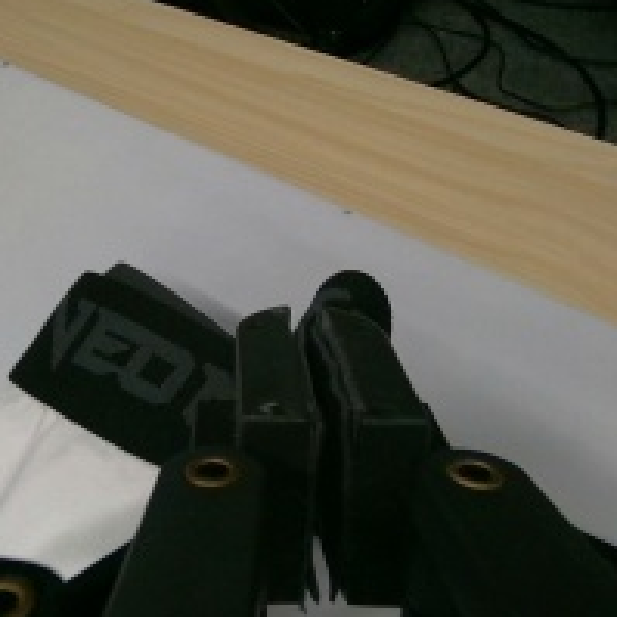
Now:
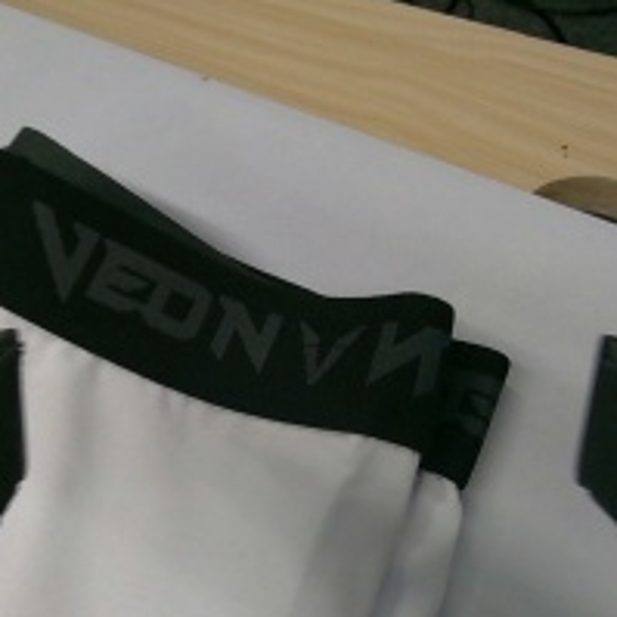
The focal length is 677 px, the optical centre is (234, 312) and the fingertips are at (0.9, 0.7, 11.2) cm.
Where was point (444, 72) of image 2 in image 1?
[597, 206]
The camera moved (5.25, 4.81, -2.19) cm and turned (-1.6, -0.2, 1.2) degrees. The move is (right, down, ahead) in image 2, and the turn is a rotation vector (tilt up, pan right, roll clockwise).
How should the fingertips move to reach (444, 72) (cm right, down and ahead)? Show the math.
In image 1: (597, 206)
Lens distortion: small
With the camera's turn undone = (597, 206) rotated by (1.6, 0.2, -1.2) degrees = (599, 179)
Disparity in x = 599 - 444 = 155 px
Pixels from centre = 599 - 234 = 365 px
Depth = (focal length * move right - pixels from centre * move ahead) / disparity = (677 * 5.25 - 365 * (-2.19)) / 155 = (3554.25 - (-799.35)) / 155 = 4353.6 / 155 = 28.1 cm
Right of the camera = (x - centre x) * depth / focal length = (444 - 234) * 28.1 / 677 = 8.7 cm
Down from the camera = (y - centre y) * depth / focal length = (72 - 312) * 28.1 / 677 = -10.0 cm
Offset = (right, down, depth) - fingertips = (8.7, -10.0, 28.1) - (0.9, 0.7, 11.2) = (7.8, -10.7, 16.9) cm
Would closing now pinch that exact spot? no
